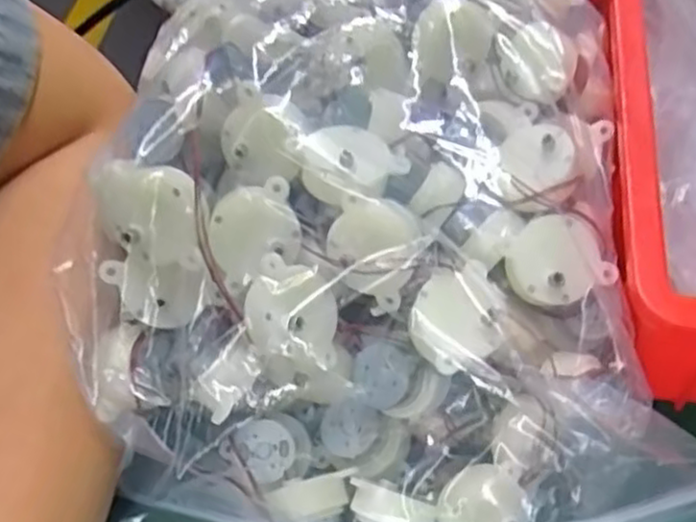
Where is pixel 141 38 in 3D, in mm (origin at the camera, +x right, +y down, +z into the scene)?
(-124, -133, 460)

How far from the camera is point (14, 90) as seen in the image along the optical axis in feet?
0.919

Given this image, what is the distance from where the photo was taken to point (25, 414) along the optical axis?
257mm

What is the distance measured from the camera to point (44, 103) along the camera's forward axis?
298mm

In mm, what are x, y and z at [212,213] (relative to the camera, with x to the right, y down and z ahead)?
(-46, -15, 254)

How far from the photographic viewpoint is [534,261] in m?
0.248

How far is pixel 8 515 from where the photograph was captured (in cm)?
24.1

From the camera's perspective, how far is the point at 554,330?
0.885 ft

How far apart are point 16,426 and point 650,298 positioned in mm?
218

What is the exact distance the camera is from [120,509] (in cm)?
29.1

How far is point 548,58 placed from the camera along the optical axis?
286 millimetres

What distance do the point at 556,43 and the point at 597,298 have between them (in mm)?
102

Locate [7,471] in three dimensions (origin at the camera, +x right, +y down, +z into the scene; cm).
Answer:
(-11.5, 7.2, 24.8)

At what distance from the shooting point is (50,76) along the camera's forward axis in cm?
30.1
